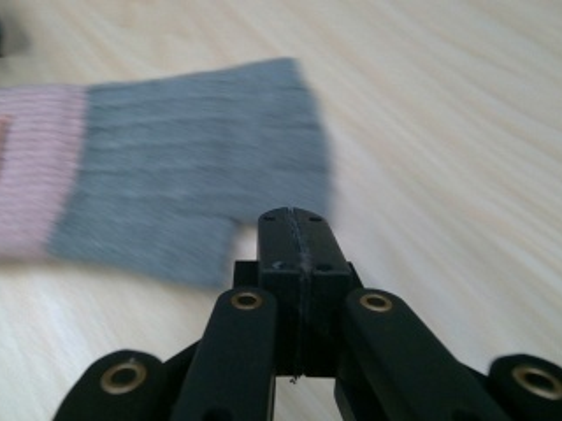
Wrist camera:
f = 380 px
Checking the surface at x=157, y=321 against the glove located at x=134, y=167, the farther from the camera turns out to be the glove located at x=134, y=167.
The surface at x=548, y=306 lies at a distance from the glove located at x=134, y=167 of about 16.6 centimetres.
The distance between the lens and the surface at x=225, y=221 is 15.0 centimetres.
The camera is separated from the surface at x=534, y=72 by 19.5 centimetres.
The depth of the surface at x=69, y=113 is 15.4 centimetres.
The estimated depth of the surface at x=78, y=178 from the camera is 14.5 centimetres.
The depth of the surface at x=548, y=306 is 14.5 centimetres.
